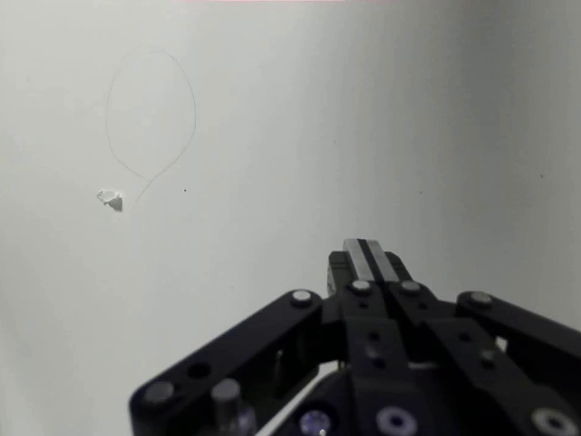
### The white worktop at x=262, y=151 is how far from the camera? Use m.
0.287 meters, roughly.

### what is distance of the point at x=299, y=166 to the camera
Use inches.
About 11.0 inches.

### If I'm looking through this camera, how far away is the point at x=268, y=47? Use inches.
Roughly 11.0 inches from the viewpoint.

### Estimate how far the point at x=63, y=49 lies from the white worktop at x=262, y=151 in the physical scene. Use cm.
19.1 centimeters

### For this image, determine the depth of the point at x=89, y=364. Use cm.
34.7 centimeters, roughly.

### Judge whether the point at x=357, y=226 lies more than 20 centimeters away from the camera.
Yes.

